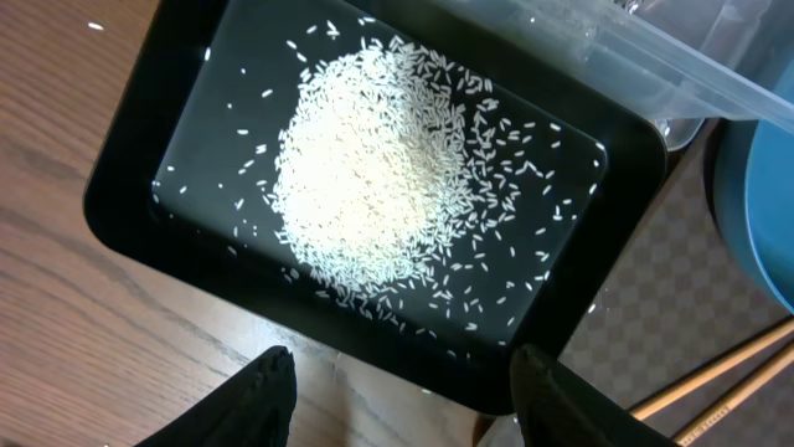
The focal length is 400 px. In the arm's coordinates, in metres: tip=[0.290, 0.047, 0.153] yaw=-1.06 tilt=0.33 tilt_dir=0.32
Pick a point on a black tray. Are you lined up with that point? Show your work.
Black tray: pixel (171, 234)
Going straight down, the gripper lands at: (381, 242)
Gap right in the image ≈ -0.130 m
Gap up in the image ≈ 0.005 m
Image right, in the arm's axes = (cos(yaw), sin(yaw)) = (cos(-1.06), sin(-1.06)) = (0.489, -0.872)
Image up, in the arm's axes = (-sin(yaw), cos(yaw)) = (0.872, 0.489)
Move = gap right × image right + gap up × image up = -0.130 × (0.489, -0.872) + 0.005 × (0.872, 0.489) = (-0.059, 0.116) m
Target = tip + move = (0.290, 0.047) + (-0.059, 0.116) = (0.231, 0.163) m
Distance to move = √((-0.059)² + 0.116²) = 0.130 m
Lined up (within 0.02 m)? 0.130 ≥ 0.02, so no
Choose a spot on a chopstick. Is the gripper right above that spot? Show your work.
Chopstick: pixel (762, 345)
Going straight down, the gripper lands at: (381, 242)
Gap right in the image ≈ 0.266 m
Gap up in the image ≈ -0.072 m
Image right, in the arm's axes = (cos(yaw), sin(yaw)) = (cos(-1.06), sin(-1.06)) = (0.489, -0.872)
Image up, in the arm's axes = (-sin(yaw), cos(yaw)) = (0.872, 0.489)
Move = gap right × image right + gap up × image up = 0.266 × (0.489, -0.872) + (-0.072) × (0.872, 0.489) = (0.067, -0.267) m
Target = tip + move = (0.290, 0.047) + (0.067, -0.267) = (0.357, -0.220) m
Distance to move = √(0.067² + (-0.267)²) = 0.275 m
Lined up (within 0.02 m)? 0.275 ≥ 0.02, so no
